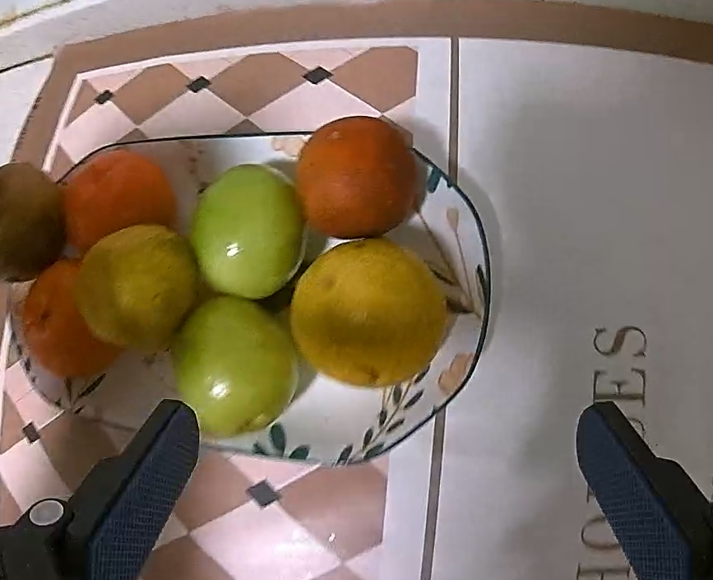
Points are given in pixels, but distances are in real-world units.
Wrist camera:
Q: how far away is pixel column 316, row 78 from pixel column 479, row 279
A: 16.3 cm
Q: i need the depth for pixel column 316, row 78
A: 28.9 cm
Q: Tell which is farther away: pixel column 253, row 49 or pixel column 556, row 156.
A: pixel column 253, row 49
Q: What distance separates pixel column 618, row 199 from the camera?
A: 23.9 cm
